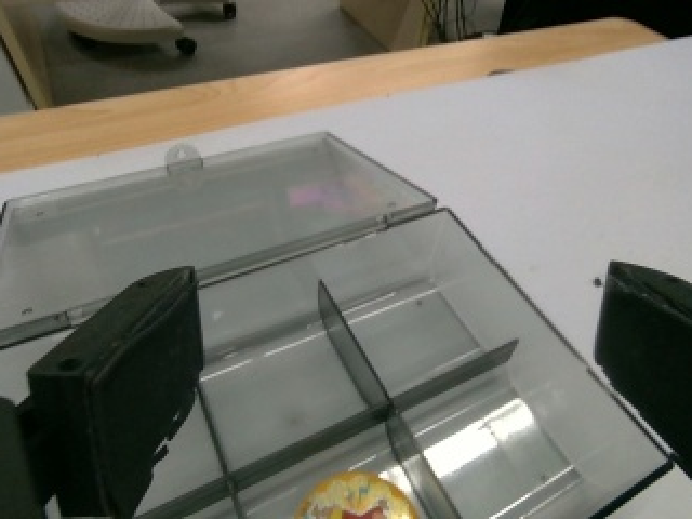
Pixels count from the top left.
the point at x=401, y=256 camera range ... 21.6 centimeters
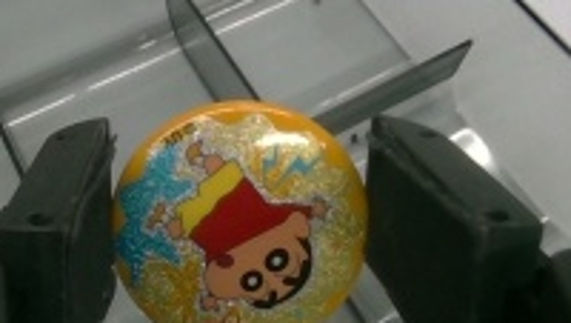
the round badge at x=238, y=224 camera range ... 9.0 centimeters
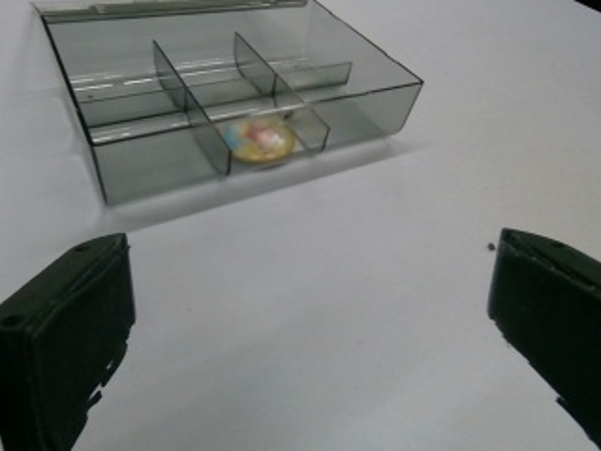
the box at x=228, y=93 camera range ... 26.1 centimeters
